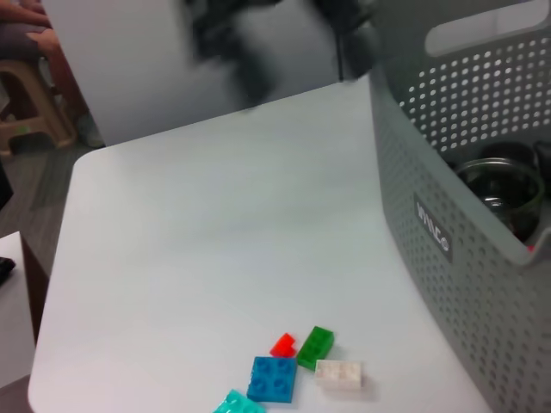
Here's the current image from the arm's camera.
* **camera depth of the point at (120, 151):** 70 cm.
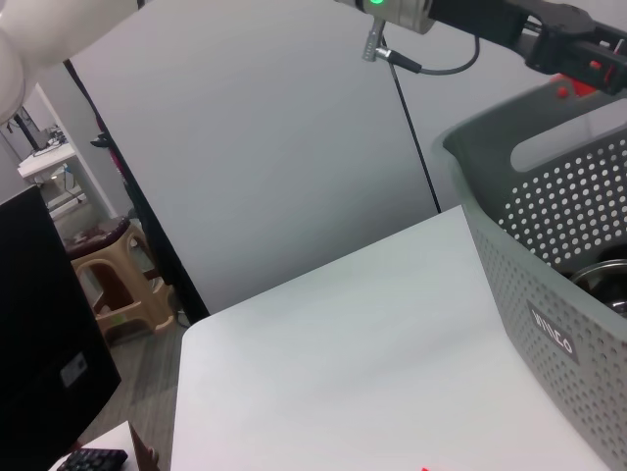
* **camera depth of the point at (485, 134):** 50 cm.
